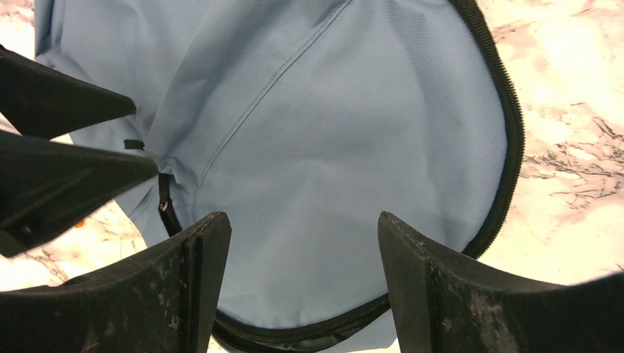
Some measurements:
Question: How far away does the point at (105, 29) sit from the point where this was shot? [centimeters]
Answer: It's 25.6 cm away.

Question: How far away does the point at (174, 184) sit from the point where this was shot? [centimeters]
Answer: It's 30.0 cm away.

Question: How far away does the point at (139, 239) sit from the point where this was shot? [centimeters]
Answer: It's 35.6 cm away.

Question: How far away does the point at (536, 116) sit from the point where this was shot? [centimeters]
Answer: It's 24.6 cm away.

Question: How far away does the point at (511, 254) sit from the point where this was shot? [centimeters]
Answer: It's 25.7 cm away.

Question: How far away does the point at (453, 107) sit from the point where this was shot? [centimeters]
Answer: It's 18.3 cm away.

